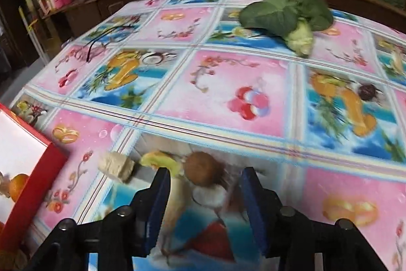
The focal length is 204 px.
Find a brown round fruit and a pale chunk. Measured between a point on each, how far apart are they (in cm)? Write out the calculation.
Brown round fruit: at (201, 168), depth ≈ 13.0 cm
Pale chunk: at (115, 167), depth ≈ 13.8 cm
Offset across the image ≈ 6.4 cm
Depth offset = 13.8 - 13.0 = 0.8 cm
Total distance = sqrt(offset across the image^2 + depth offset^2) = sqrt(6.4^2 + 0.8^2) = 6.4 cm
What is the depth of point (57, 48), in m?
1.599
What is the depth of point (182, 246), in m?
0.115
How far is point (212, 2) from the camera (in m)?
0.365
